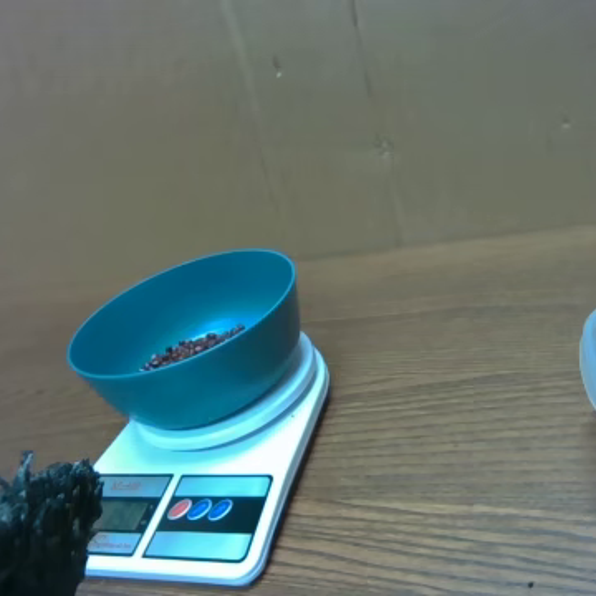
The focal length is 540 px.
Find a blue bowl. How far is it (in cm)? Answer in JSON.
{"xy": [232, 288], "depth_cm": 46.4}
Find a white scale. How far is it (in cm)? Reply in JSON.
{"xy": [196, 482], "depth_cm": 34.2}
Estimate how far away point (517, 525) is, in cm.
28.8
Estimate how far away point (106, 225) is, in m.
0.746
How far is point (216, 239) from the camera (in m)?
0.713
